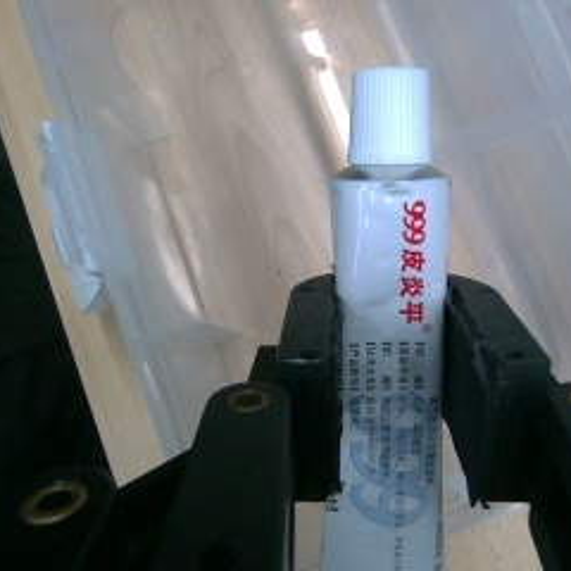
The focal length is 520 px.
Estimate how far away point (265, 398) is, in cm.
7.3
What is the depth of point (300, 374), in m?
0.076
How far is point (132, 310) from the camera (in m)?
0.192
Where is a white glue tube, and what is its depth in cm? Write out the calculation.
Location: (391, 191)
Opposite edges: (343, 318), (441, 320)
Span in pixels = √((441 − 343)² + (320 − 318)²) = 98 px
Actual span ≈ 1.7 cm
Distance from the camera = focal length × actual span ÷ span in pixels = 520 × 1.7 ÷ 98 = 9.0 cm
